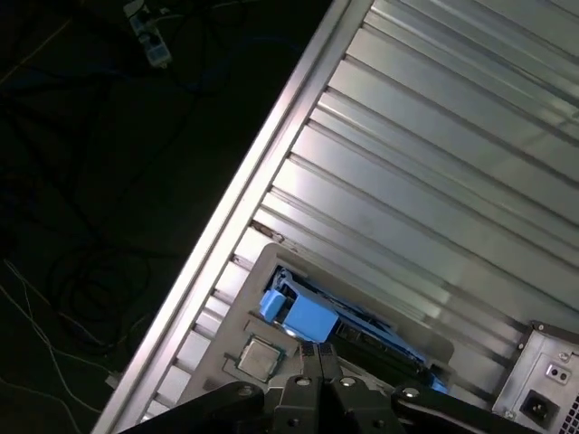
- camera depth of the grey fixture plate: 14 inches
- point-to-point distance the disk near column 312, row 317–the grey fixture plate near column 262, row 271: 6 inches
- the disk or the small square chip farther away: the small square chip
